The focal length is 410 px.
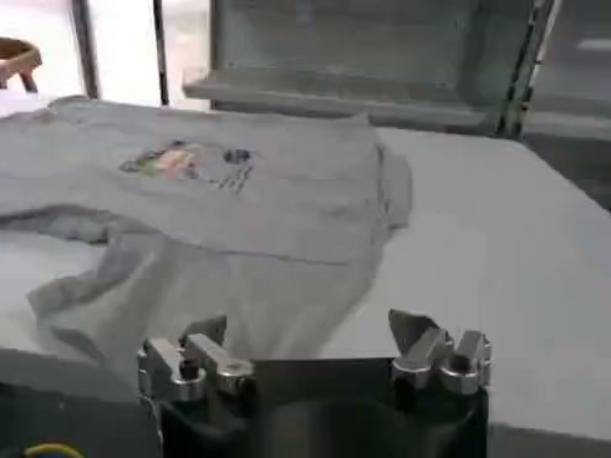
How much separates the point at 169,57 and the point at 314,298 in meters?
1.833

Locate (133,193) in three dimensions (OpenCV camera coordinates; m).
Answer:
(-0.160, -0.033, 0.382)

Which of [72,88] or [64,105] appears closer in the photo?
[64,105]

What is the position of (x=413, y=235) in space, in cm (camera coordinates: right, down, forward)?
(9.1, 0.6, 34.8)

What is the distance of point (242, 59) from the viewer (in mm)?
1548

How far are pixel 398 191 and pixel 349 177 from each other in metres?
0.057

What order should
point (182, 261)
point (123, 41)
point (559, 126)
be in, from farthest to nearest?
point (123, 41), point (559, 126), point (182, 261)

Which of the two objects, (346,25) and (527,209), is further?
(346,25)

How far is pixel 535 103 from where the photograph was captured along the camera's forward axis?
1.265 m

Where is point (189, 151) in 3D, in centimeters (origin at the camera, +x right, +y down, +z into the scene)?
(-13.7, -9.2, 48.7)

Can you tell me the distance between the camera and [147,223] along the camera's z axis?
1.087ft

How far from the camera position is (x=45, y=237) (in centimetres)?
31.0

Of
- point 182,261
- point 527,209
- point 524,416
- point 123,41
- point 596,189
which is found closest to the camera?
point 524,416

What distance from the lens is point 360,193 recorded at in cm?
41.3

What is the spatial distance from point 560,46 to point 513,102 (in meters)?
0.541

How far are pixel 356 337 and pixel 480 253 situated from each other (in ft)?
0.488

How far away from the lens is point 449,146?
1.887ft

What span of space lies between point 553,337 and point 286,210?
224 millimetres

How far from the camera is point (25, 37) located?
1894 millimetres

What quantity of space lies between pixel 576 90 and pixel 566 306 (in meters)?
1.500

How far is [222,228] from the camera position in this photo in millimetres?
338

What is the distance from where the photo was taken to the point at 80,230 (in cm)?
31.5

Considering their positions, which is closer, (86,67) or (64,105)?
(64,105)
